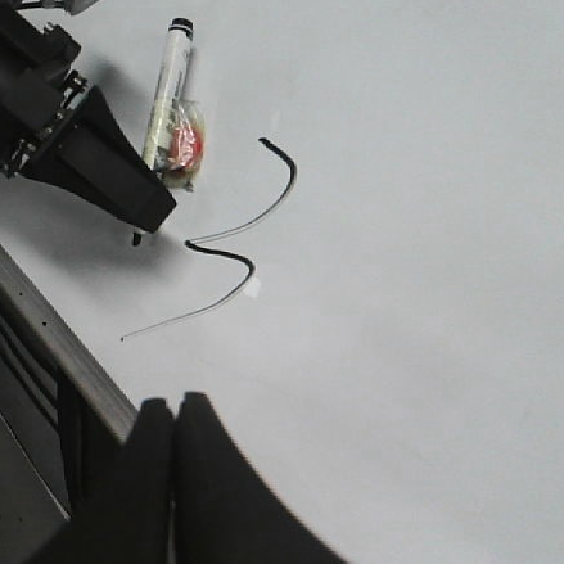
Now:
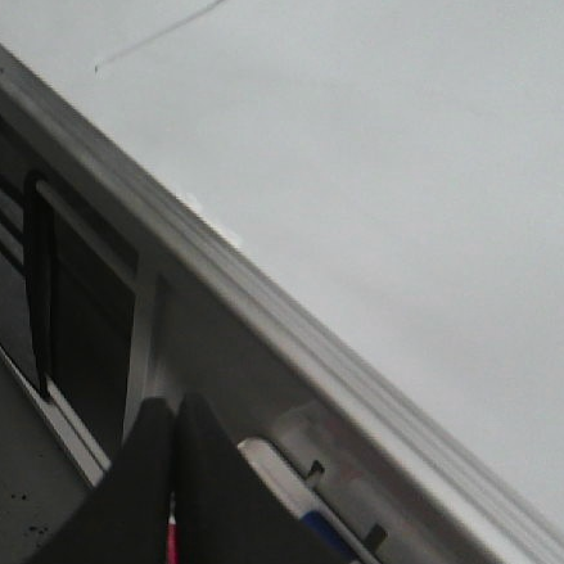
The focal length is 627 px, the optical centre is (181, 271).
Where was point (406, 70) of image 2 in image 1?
[375, 402]
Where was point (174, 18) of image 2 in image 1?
[186, 306]
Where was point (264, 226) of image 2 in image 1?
hidden
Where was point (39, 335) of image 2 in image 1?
[72, 478]
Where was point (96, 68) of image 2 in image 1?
[123, 337]
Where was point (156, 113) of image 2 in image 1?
[173, 392]
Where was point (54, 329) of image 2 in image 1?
[86, 474]
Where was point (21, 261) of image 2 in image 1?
[55, 421]
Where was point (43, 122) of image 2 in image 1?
[78, 382]
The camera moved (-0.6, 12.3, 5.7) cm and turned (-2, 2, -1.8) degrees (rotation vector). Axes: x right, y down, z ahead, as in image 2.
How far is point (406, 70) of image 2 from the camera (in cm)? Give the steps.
In image 1: (375, 402)
Lens distortion: small
With the camera's turn undone = (375, 402) rotated by (2, -2, 1.8) degrees = (346, 384)
Shift in y = 384 - 70 = 314 px
Pixels from centre = 384 - 271 = 113 px
Depth = (focal length * move down - pixels from centre * move ahead) / shift = (627 * 12.3 - 113 * 5.7) / 314 = (7712.1 - 644.1) / 314 = 7068 / 314 = 22.5 cm
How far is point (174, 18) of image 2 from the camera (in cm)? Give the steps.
In image 1: (186, 306)
Lens distortion: small
With the camera's turn undone = (186, 306) rotated by (2, -2, 1.8) degrees = (163, 284)
Shift in y = 284 - 18 = 266 px
Pixels from centre = 284 - 271 = 13 px
Depth = (focal length * move down - pixels from centre * move ahead) / shift = (627 * 12.3 - 13 * 5.7) / 266 = (7712.1 - 74.1) / 266 = 7638 / 266 = 28.7 cm
